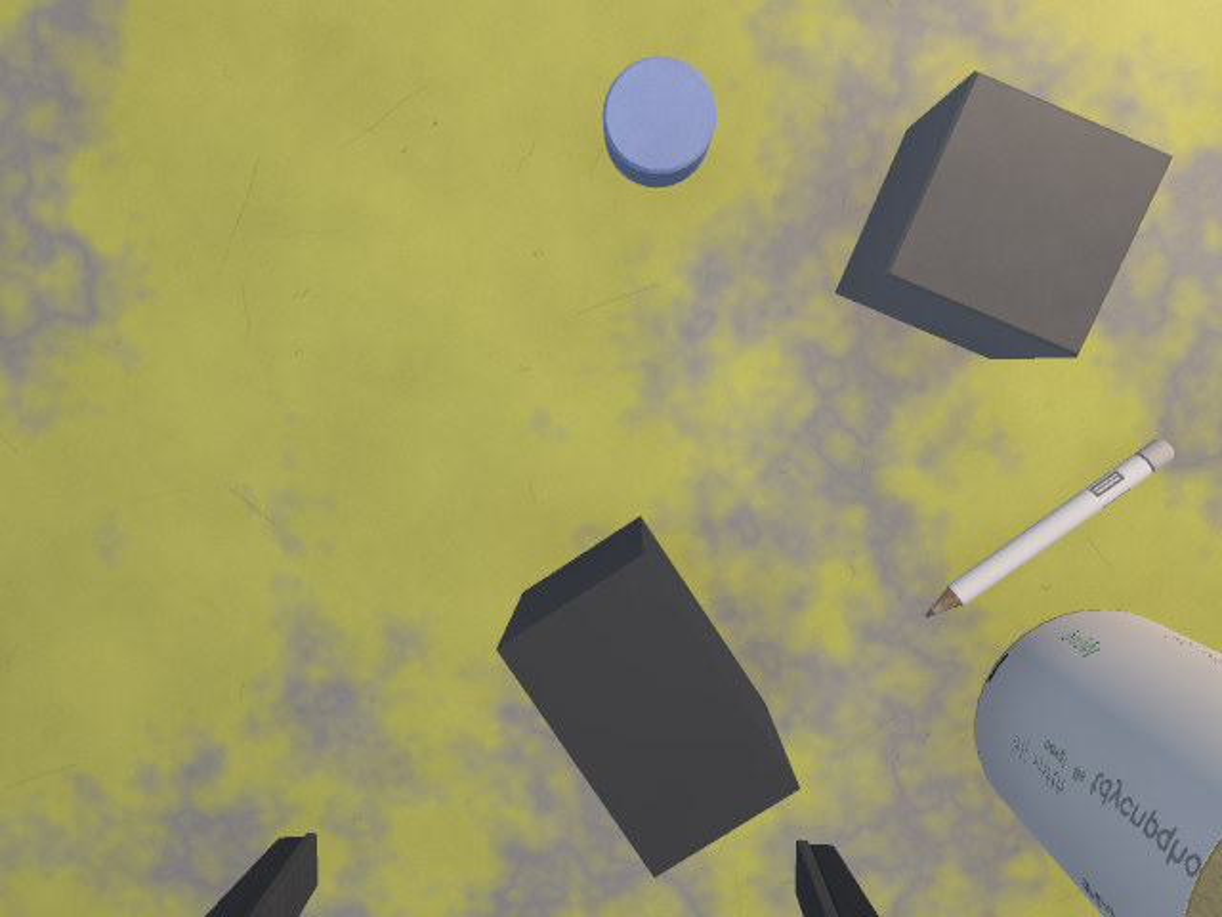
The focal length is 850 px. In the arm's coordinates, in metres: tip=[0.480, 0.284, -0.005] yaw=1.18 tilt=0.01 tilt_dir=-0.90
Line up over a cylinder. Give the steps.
Cylinder: pixel (659, 121)
Going straight down, the gripper lands at: (583, 674)
Offset right in the image ≈ 0.019 m
Offset up in the image ≈ 0.145 m
Image right, in the arm's axes = (cos(yaw), sin(yaw)) = (cos(1.18), sin(1.18)) = (0.381, 0.925)
Image up, in the arm's axes = (-sin(yaw), cos(yaw)) = (-0.925, 0.381)
Move = offset right × image right + offset up × image up = 0.019 × (0.381, 0.925) + 0.145 × (-0.925, 0.381) = (-0.127, 0.073) m
New position = tip + move = (0.480, 0.284) + (-0.127, 0.073) = (0.353, 0.357) m
Length of the move = √((-0.127)² + 0.073²) = 0.146 m
Lined up before the move (within 0.02 m)? 0.146 ≥ 0.02, so no
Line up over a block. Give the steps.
Block: pixel (646, 698)
Going straight down, the gripper lands at: (583, 674)
Offset right in the image ≈ 0.017 m
Offset up in the image ≈ -0.006 m
Image right, in the arm's axes = (cos(yaw), sin(yaw)) = (cos(1.18), sin(1.18)) = (0.381, 0.925)
Image up, in the arm's axes = (-sin(yaw), cos(yaw)) = (-0.925, 0.381)
Move = offset right × image right + offset up × image up = 0.017 × (0.381, 0.925) + (-0.006) × (-0.925, 0.381) = (0.012, 0.013) m
New position = tip + move = (0.480, 0.284) + (0.012, 0.013) = (0.492, 0.297) m
Length of the move = √(0.012² + 0.013²) = 0.018 m
Lined up before the move (within 0.02 m)? 0.018 < 0.02, so yes
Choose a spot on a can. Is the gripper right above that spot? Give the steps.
Can: pixel (1114, 759)
Going straight down, the gripper lands at: (583, 674)
Offset right in the image ≈ 0.126 m
Offset up in the image ≈ -0.014 m
Image right, in the arm's axes = (cos(yaw), sin(yaw)) = (cos(1.18), sin(1.18)) = (0.381, 0.925)
Image up, in the arm's axes = (-sin(yaw), cos(yaw)) = (-0.925, 0.381)
Move = offset right × image right + offset up × image up = 0.126 × (0.381, 0.925) + (-0.014) × (-0.925, 0.381) = (0.061, 0.111) m
New position = tip + move = (0.480, 0.284) + (0.061, 0.111) = (0.541, 0.395) m
Length of the move = √(0.061² + 0.111²) = 0.127 m
Lined up (within 0.02 m)? 0.127 ≥ 0.02, so no
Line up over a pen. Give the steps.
Pen: pixel (1054, 526)
Going straight down, the gripper lands at: (583, 674)
Offset right in the image ≈ 0.140 m
Offset up in the image ≈ 0.031 m
Image right, in the arm's axes = (cos(yaw), sin(yaw)) = (cos(1.18), sin(1.18)) = (0.381, 0.925)
Image up, in the arm's axes = (-sin(yaw), cos(yaw)) = (-0.925, 0.381)
Move = offset right × image right + offset up × image up = 0.140 × (0.381, 0.925) + 0.031 × (-0.925, 0.381) = (0.025, 0.141) m
New position = tip + move = (0.480, 0.284) + (0.025, 0.141) = (0.505, 0.425) m
Length of the move = √(0.025² + 0.141²) = 0.143 m
Lined up before the move (within 0.02 m)? 0.143 ≥ 0.02, so no
